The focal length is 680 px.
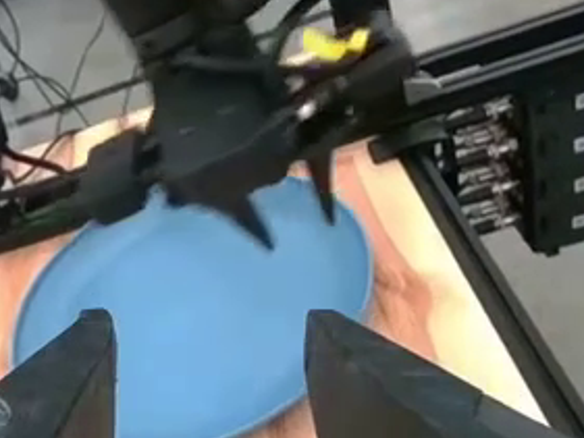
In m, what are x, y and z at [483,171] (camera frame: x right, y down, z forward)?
(0.166, -0.043, 0.649)

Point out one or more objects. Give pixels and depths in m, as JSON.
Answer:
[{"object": "blue plate", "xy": [196, 333], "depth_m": 0.468}]

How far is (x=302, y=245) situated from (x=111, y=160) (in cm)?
18.9

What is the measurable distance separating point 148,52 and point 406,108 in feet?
1.07

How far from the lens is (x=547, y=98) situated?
0.60 metres

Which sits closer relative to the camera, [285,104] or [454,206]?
[285,104]

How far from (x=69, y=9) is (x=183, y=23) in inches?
143.39

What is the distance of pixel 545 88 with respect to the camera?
1.945ft

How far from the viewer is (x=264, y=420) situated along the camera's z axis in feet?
1.28

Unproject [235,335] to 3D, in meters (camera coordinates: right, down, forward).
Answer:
(-0.040, 0.079, 0.459)

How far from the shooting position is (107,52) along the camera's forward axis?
9.910 ft

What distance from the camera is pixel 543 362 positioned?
15.76 inches

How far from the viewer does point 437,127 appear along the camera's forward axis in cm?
59.0

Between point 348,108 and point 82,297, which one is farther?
point 82,297

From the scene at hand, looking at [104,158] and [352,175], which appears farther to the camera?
[352,175]

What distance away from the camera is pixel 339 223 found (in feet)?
1.68

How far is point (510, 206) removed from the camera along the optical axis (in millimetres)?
682

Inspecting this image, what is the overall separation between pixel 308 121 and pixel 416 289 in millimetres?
176
